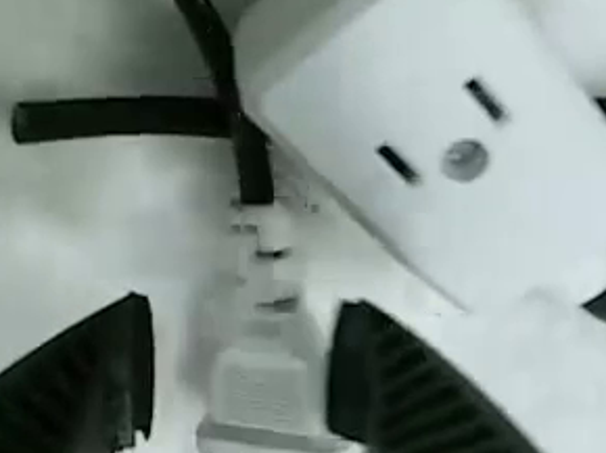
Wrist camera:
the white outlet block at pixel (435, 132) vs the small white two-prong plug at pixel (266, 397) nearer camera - the white outlet block
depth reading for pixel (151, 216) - 5.3 inches
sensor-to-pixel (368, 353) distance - 4.7 inches
